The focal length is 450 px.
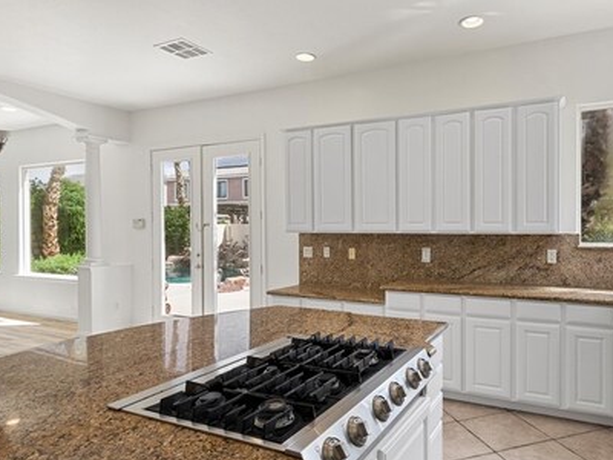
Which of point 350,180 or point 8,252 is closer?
point 350,180

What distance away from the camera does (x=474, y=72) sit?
3829 mm

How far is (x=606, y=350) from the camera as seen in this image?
2731 millimetres

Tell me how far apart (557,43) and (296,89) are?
8.63 feet

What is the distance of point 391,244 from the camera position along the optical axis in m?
4.21

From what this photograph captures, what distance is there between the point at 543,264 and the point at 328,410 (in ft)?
9.85

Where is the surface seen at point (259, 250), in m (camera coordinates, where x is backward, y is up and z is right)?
(-5.20, -0.23, -0.49)

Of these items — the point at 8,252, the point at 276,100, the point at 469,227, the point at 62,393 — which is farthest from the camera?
the point at 8,252

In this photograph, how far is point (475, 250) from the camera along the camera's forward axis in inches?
148

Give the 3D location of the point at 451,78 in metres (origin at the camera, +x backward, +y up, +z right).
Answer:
(-3.95, 1.39, 1.34)

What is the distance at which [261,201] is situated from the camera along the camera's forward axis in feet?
17.0

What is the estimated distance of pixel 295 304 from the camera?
411 cm

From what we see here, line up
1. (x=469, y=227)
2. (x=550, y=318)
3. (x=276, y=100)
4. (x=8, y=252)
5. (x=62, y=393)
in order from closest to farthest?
(x=62, y=393) < (x=550, y=318) < (x=469, y=227) < (x=276, y=100) < (x=8, y=252)

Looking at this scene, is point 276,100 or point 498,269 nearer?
point 498,269

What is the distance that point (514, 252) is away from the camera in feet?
11.8

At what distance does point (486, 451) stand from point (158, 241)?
15.6 ft

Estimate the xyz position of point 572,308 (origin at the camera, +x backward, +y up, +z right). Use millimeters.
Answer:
(-2843, -544, 1831)

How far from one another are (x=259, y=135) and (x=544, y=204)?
322 centimetres

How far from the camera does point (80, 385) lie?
4.89 feet

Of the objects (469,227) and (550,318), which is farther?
(469,227)

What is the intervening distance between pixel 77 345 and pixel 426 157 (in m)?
2.77

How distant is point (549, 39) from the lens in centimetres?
344

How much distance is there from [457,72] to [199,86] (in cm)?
284
